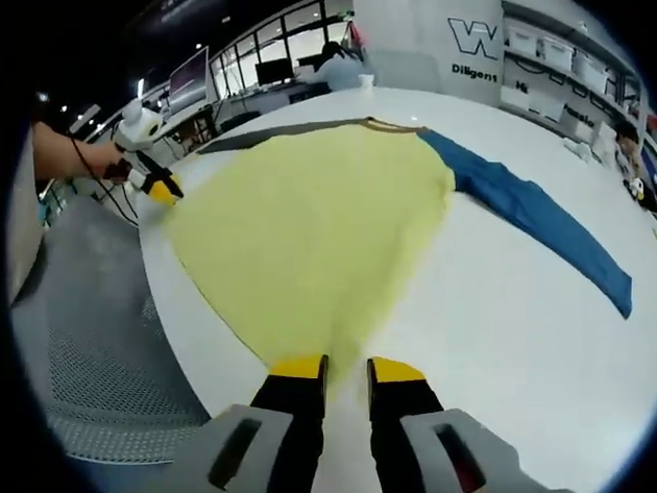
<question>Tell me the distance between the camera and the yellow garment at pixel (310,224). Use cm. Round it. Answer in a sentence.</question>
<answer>That's 20cm.</answer>
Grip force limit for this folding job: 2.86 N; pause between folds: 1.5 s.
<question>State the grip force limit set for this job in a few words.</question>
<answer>2.86 N</answer>
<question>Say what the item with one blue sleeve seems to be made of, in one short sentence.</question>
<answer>It seems to be made of soft fabric.</answer>
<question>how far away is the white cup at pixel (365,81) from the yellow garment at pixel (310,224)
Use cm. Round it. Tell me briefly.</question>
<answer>About 99cm.</answer>
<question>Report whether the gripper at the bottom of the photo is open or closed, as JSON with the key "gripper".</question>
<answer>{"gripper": "open"}</answer>
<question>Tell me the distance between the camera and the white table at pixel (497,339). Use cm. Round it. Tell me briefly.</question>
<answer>10cm, roughly.</answer>
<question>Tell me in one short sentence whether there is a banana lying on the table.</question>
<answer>No, there is no banana on the table.</answer>
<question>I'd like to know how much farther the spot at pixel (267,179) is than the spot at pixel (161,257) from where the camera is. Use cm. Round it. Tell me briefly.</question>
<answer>7cm.</answer>
